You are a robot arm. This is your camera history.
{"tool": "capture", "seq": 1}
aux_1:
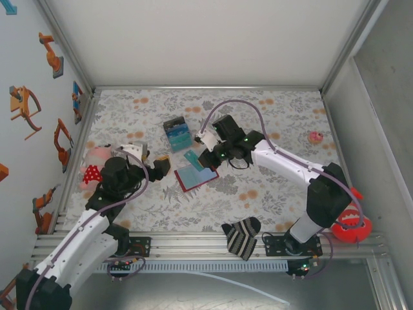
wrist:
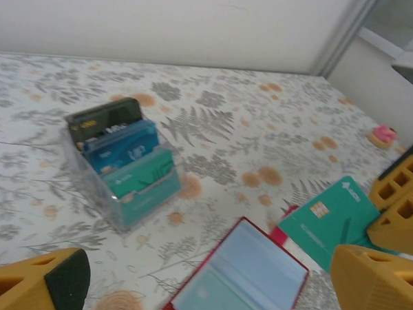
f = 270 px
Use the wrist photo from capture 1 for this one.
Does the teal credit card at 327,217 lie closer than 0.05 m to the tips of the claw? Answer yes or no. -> No.
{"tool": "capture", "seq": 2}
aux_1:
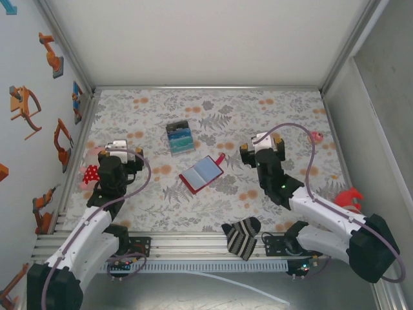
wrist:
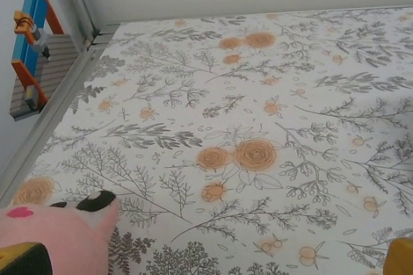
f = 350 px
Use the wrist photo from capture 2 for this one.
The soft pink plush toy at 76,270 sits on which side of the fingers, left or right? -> Left.
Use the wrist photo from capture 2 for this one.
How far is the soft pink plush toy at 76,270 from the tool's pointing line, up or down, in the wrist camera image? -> Down: 0.09 m.
